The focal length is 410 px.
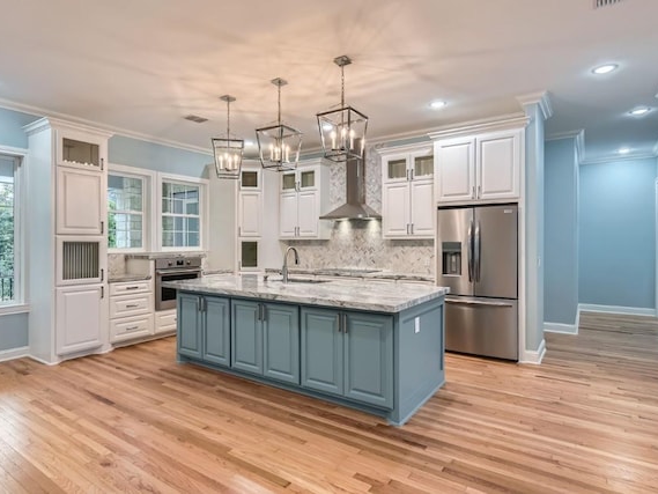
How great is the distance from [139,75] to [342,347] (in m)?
3.03

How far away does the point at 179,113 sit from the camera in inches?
193

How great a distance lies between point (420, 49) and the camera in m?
3.28

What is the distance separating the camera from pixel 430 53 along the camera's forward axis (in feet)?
11.0

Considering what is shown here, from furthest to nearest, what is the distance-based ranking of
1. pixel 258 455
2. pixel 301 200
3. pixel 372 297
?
pixel 301 200, pixel 372 297, pixel 258 455

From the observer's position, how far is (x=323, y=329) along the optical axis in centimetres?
326

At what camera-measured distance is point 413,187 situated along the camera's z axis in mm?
5375

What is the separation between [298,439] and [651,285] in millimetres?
7408

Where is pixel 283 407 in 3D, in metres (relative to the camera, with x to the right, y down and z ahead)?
(-0.36, 1.27, 3.28)

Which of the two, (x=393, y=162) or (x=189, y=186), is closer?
(x=393, y=162)

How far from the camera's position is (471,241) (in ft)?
15.6

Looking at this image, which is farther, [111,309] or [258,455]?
[111,309]

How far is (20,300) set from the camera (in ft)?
15.3

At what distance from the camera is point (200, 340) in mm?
4188

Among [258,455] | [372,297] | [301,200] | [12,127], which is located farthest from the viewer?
[301,200]

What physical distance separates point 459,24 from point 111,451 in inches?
144

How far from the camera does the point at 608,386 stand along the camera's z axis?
3.82 meters

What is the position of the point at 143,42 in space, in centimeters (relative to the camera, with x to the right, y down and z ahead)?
(-141, -156, 313)

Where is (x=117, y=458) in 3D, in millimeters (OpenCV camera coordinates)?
(-1288, 1287, 2493)

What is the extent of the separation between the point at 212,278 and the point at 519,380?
3.29 m

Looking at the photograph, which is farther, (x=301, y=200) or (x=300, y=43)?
(x=301, y=200)

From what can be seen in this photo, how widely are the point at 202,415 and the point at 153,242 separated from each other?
355cm

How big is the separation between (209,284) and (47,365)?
2.08 meters
